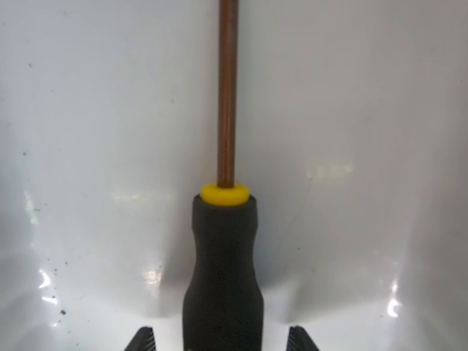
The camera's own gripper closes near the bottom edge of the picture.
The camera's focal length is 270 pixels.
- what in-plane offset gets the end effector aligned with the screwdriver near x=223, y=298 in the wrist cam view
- 0.0 inches to the left, then 0.9 inches up
